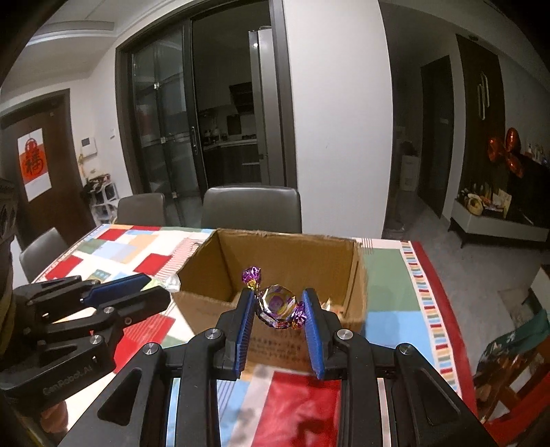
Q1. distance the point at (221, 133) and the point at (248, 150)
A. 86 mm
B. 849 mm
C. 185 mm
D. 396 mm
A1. B.

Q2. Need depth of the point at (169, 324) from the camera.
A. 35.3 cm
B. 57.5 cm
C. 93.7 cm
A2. A.

